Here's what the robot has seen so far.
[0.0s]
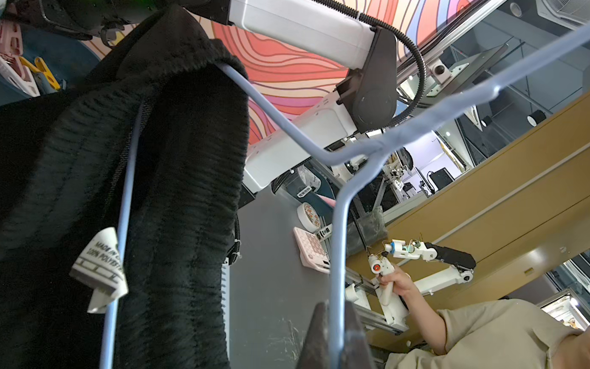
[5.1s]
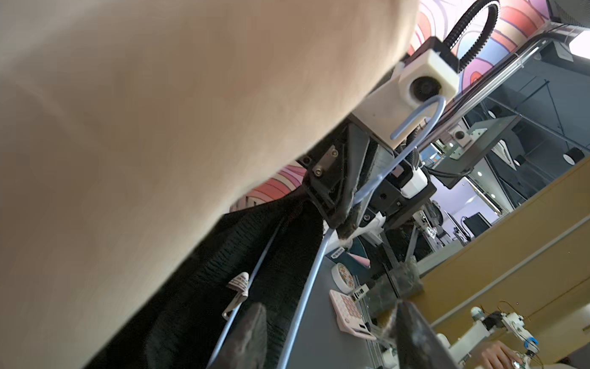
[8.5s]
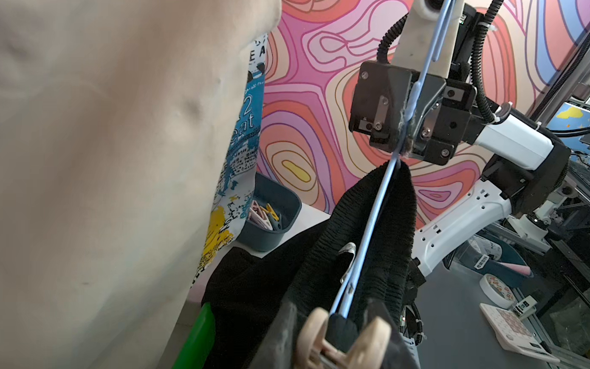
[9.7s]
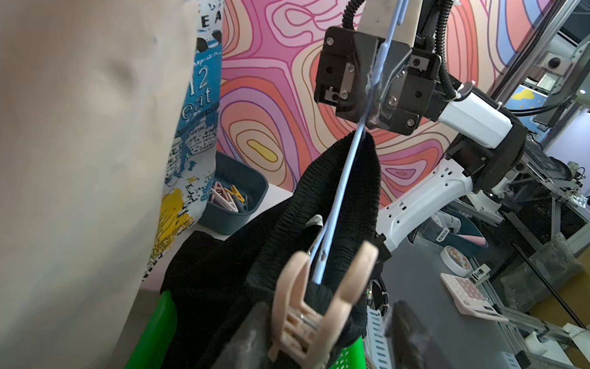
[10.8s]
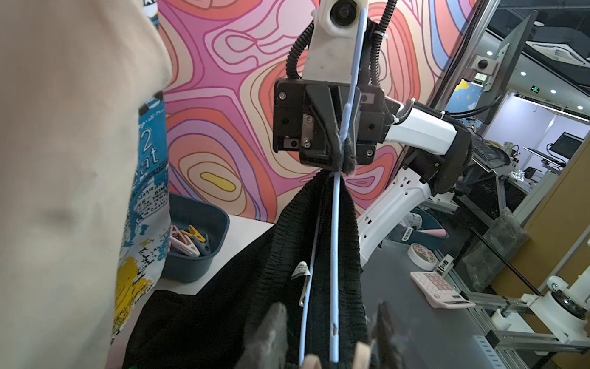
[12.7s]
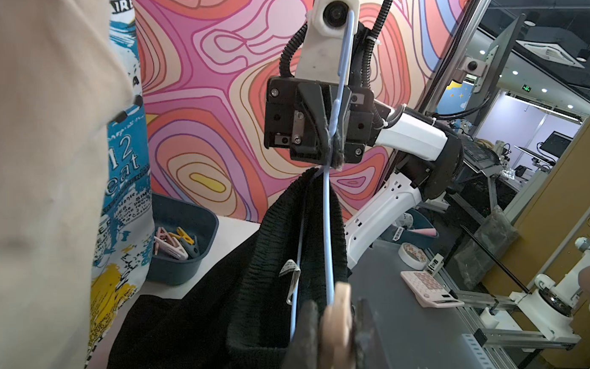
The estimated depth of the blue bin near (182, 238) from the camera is 0.635 m.
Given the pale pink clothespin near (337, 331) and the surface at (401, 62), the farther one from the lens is the surface at (401, 62).
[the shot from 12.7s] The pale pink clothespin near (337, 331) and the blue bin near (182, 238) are 0.605 m apart.
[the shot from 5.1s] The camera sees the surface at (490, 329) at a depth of 0.929 m.
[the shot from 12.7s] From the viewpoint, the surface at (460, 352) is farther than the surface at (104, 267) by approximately 0.353 m.
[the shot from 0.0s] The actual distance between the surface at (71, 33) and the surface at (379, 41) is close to 0.383 m.
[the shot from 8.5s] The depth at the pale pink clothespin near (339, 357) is 0.082 m.
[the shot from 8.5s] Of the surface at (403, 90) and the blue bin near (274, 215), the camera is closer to the surface at (403, 90).
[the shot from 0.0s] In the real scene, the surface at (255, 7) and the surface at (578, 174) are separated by 2.504 m, point to point.
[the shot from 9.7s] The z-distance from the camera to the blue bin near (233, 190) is 0.673 m.
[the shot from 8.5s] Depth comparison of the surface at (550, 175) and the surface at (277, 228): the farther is the surface at (277, 228).
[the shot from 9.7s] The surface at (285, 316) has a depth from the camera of 0.096 m.
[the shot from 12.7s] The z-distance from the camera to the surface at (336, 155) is 0.205 m.
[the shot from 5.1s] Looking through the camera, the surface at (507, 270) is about 2.015 m away.
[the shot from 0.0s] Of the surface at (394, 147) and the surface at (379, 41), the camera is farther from the surface at (379, 41).
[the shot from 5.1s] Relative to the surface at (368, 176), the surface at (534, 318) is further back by 1.603 m.
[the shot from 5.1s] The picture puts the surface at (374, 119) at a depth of 0.227 m.
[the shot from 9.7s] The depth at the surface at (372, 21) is 0.217 m.
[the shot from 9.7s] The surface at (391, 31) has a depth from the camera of 0.199 m.
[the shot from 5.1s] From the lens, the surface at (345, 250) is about 0.986 m away.
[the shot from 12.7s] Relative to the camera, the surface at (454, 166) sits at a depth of 0.499 m.
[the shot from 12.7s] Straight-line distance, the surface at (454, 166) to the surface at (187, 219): 0.564 m.
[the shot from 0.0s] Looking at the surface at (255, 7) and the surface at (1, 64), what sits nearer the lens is the surface at (255, 7).
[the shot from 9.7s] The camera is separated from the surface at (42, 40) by 0.089 m.
